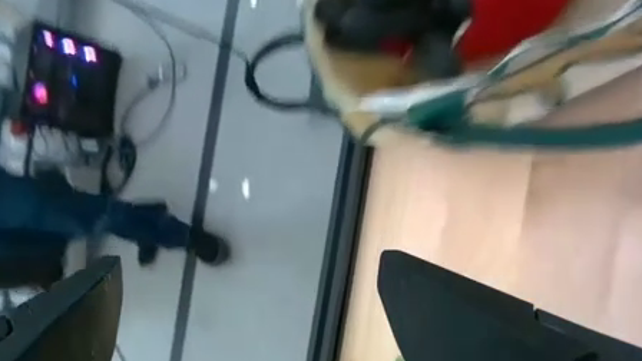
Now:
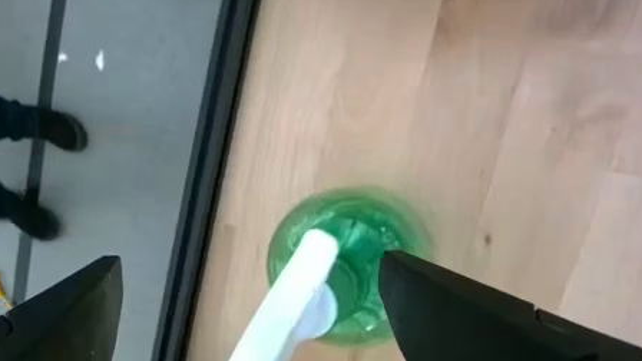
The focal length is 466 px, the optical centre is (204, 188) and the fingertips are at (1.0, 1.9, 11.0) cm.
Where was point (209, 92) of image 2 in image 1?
[333, 232]
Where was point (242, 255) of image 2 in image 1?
out of view
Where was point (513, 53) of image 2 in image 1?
[605, 218]
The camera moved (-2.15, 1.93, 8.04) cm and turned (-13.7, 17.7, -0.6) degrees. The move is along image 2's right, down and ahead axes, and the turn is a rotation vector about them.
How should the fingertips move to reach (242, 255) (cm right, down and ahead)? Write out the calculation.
Same point in image 1: out of view, so can't triangulate
Depth by eye ≈ 33.0 cm
Right of the camera = (x − centre x) × depth ÷ focal length = (242 − 204) × 33.0 ÷ 466 = 2.7 cm
Down from the camera = (y − centre y) × depth ÷ focal length = (255 − 188) × 33.0 ÷ 466 = 4.7 cm
From the fingertips = (right, down, depth) − fingertips = (2.7, 4.7, 33.0) − (1.0, 1.9, 11.0) = (1.7, 2.8, 22.0) cm
Is that point where the fingertips would close? no
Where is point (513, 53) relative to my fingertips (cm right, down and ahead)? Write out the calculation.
Same point in image 1: (605, 218)
Lens distortion: small
With the camera's turn undone = (605, 218) rotated by (13.7, -17.7, 0.6) degrees = (405, 112)
Parallax in x = 405 − 513 = -108 px
Pixels from centre = 405 − 204 = 201 px
Depth = (focal length × move right − pixels from centre × move ahead) ÷ parallax = (466 × (-2.15) − 201 × 8.04) ÷ (-108) = (-1001.9 − 1616.04) ÷ (-108) = -2617.94 ÷ (-108) = 24.2 cm
Right of the camera ≈ 16.3 cm
Down from the camera ≈ -7.1 cm
From the fingertips = (right, down, depth) − fingertips = (16.3, -7.1, 24.2) − (1.0, 1.9, 11.0) = (15.3, -9.0, 13.2) cm
Is that point where the fingertips would close? no
